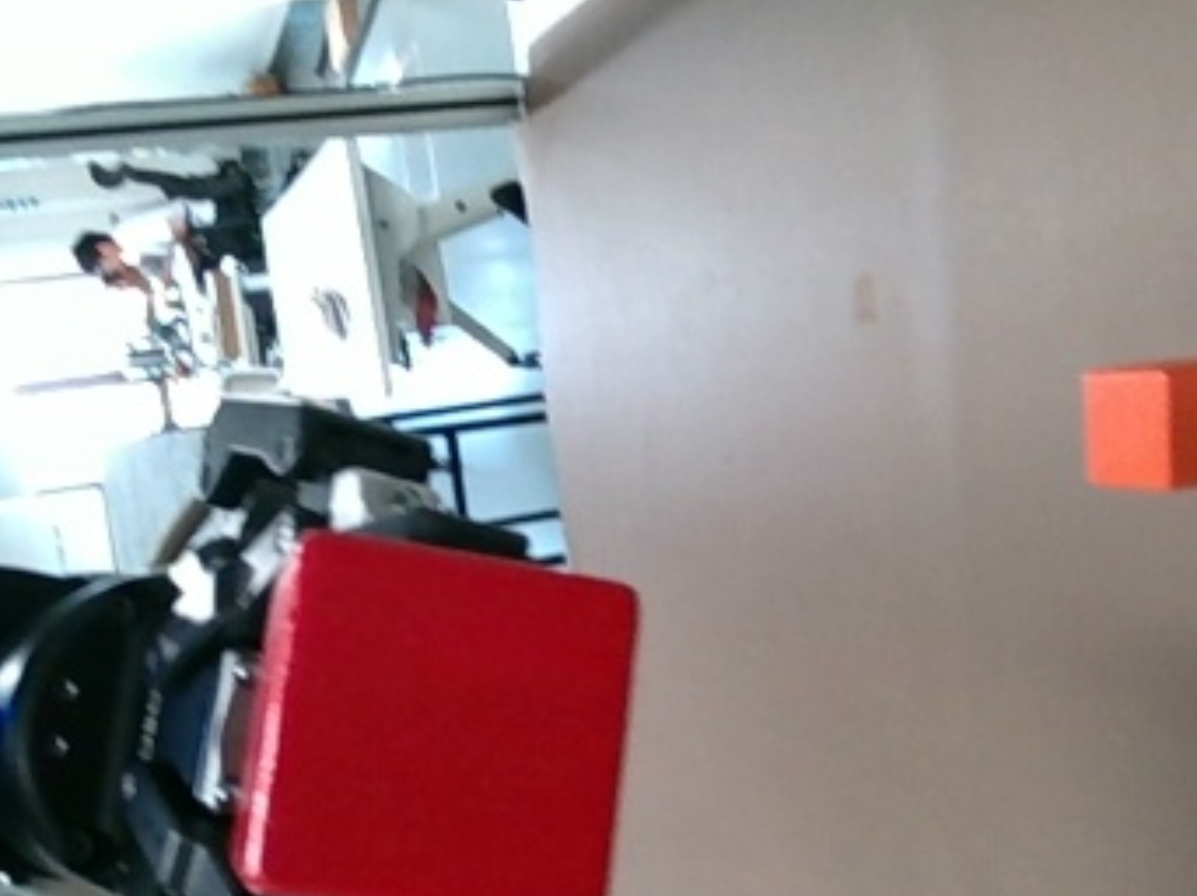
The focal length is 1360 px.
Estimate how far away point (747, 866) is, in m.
1.188
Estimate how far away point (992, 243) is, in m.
0.713
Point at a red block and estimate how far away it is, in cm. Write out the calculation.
Position in the image: (1170, 421)
Opposite edges: (1173, 360), (1178, 486)
Apparent size = √((1178 - 1173)² + (486 - 360)²) = 126 px
True size ≈ 5.1 cm
Distance from the camera = focal length · true size / apparent size = 1360 · 5.1 / 126 = 55.0 cm
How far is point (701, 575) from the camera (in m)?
1.179
